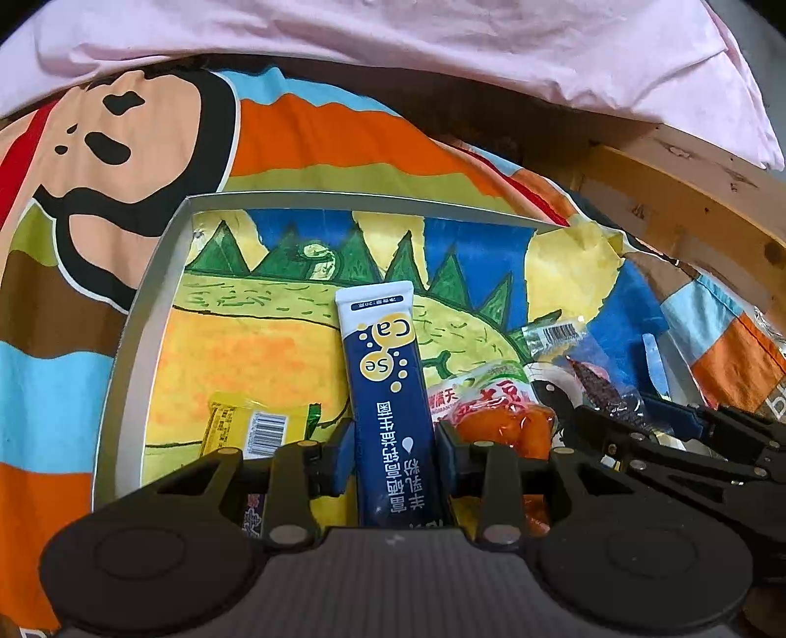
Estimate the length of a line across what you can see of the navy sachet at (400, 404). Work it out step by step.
Physical size ≈ 3.3 cm
Endpoints: (352, 410), (427, 402)
Apparent size = sqrt((427 - 352)^2 + (410 - 402)^2) = 75 px
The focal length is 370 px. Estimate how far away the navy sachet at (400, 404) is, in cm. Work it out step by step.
Distance = focal length * physical size / apparent size = 370 * 3.3 / 75 = 16.3 cm
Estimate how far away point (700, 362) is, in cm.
22.9
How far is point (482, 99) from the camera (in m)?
0.57
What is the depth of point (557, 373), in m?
0.23
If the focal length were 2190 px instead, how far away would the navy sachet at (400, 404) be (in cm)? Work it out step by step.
Distance = focal length * physical size / apparent size = 2190 * 3.3 / 75 = 96.4 cm
